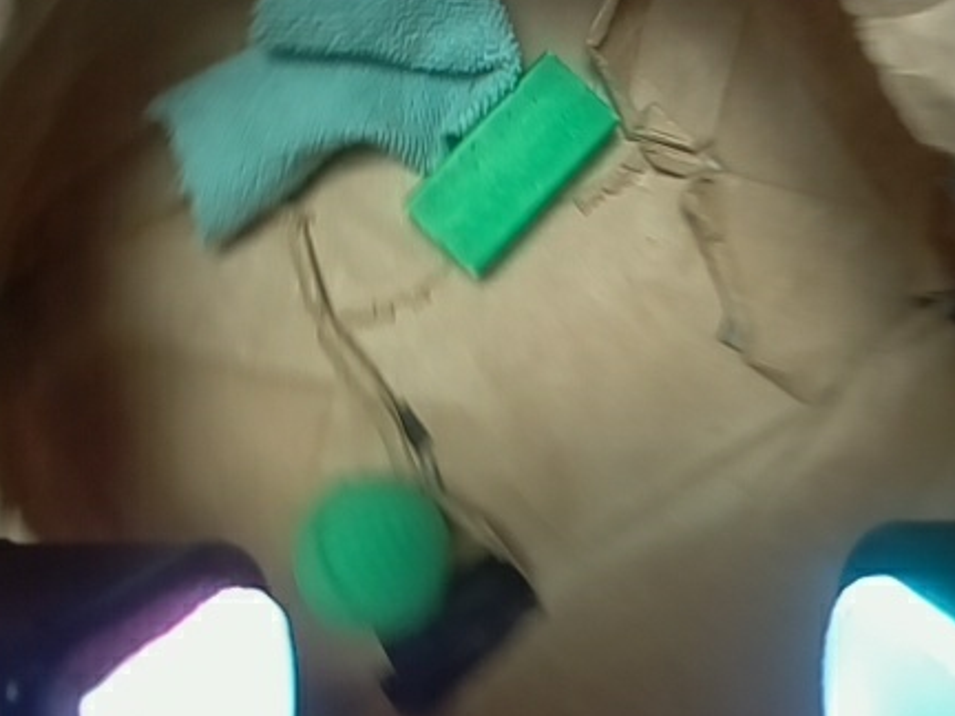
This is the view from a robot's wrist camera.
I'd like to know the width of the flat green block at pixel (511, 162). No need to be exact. About 3 cm across.
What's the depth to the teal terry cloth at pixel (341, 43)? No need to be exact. Roughly 19 cm.
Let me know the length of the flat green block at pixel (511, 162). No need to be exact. I'd say 6 cm.
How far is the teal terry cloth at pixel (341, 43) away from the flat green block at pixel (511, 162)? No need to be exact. roughly 5 cm
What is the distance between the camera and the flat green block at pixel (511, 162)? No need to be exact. It's 20 cm away.
